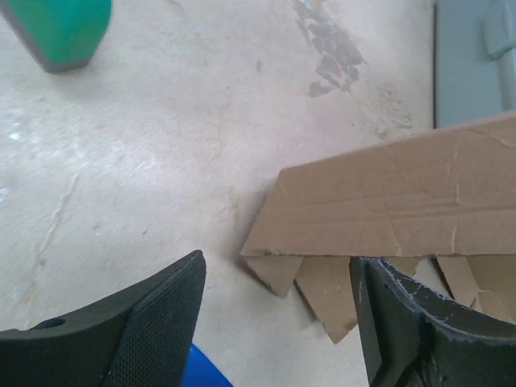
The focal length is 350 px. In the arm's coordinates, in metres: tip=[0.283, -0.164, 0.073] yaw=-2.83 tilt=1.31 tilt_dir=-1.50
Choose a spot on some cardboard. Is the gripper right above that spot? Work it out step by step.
Cardboard: at (498, 193)
Where the gripper would land: (209, 270)
Gap right in the image ≈ 0.024 m
Gap up in the image ≈ 0.011 m
Image right, in the arm's axes = (cos(yaw), sin(yaw)) = (cos(-2.83), sin(-2.83)) = (-0.952, -0.307)
Image up, in the arm's axes = (-sin(yaw), cos(yaw)) = (0.307, -0.952)
Move = gap right × image right + gap up × image up = 0.024 × (-0.952, -0.307) + 0.011 × (0.307, -0.952) = (-0.019, -0.018) m
Target = tip + move = (0.283, -0.164) + (-0.019, -0.018) = (0.264, -0.182) m
Distance to move = √((-0.019)² + (-0.018)²) = 0.026 m
Lined up (within 0.02 m)? 0.026 ≥ 0.02, so no
